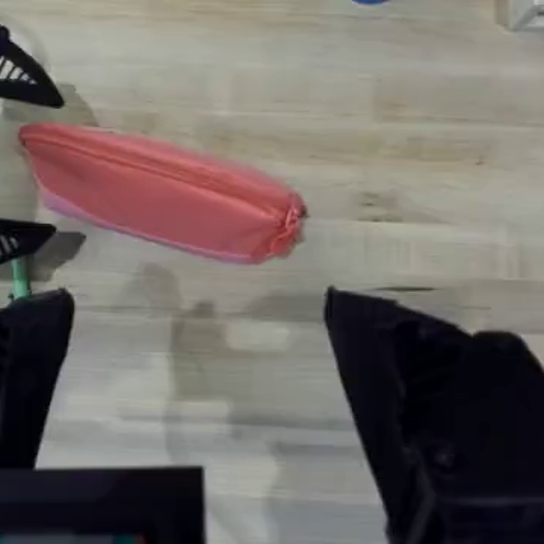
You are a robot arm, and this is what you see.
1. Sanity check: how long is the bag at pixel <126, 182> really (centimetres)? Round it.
~21 cm
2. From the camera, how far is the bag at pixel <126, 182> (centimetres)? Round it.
~41 cm
